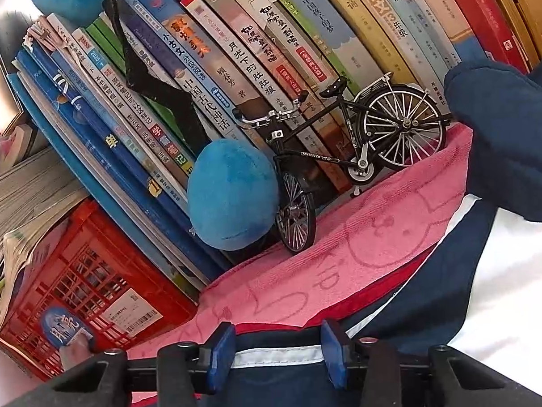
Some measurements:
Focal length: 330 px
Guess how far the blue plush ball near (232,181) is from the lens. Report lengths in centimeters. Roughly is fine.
21 centimeters

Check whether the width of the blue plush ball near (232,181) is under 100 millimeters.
yes

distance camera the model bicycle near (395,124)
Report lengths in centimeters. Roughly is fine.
22 centimeters

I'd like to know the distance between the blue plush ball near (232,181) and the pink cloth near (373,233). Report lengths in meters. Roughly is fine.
0.10 meters

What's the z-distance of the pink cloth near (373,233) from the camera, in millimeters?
202 millimeters

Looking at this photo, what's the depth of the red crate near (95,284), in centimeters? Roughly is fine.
28 centimeters

